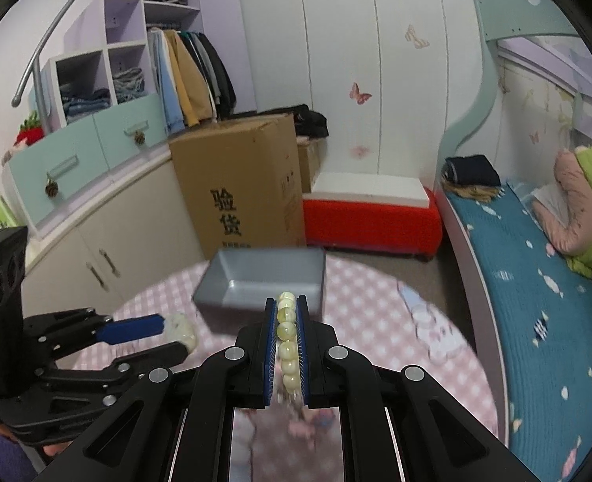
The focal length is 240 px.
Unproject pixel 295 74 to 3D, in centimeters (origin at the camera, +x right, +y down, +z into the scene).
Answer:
(0.7, -97.3, 119.3)

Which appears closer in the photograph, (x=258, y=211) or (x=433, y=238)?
(x=258, y=211)

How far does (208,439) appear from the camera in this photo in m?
0.041

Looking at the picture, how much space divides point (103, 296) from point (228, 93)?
1201 millimetres

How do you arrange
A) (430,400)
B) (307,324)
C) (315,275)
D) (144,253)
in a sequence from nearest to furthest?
1. (430,400)
2. (307,324)
3. (315,275)
4. (144,253)

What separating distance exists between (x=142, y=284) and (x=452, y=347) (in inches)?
39.29

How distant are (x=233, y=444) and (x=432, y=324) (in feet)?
0.884

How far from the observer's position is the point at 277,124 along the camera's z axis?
83.1 centimetres

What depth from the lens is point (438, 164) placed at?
4.144 feet

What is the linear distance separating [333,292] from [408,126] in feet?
4.296

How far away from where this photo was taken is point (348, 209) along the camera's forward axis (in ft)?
4.081

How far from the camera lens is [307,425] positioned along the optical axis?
0.622 ft

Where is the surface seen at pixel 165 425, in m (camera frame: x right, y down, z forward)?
(-0.037, 0.053, 0.047)

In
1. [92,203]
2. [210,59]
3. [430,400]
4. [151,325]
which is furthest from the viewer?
[210,59]

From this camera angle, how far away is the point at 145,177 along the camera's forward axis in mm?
797

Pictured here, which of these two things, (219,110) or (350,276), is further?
(219,110)

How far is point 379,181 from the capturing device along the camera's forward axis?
1.370m

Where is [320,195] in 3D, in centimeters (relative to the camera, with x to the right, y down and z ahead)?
(13.2, -24.5, 129.5)

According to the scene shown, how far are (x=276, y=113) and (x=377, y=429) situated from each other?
1.310m

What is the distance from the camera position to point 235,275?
1.142ft

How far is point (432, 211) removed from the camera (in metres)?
1.139

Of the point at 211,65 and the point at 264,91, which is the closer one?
the point at 211,65

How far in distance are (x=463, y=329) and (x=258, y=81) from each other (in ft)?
5.796
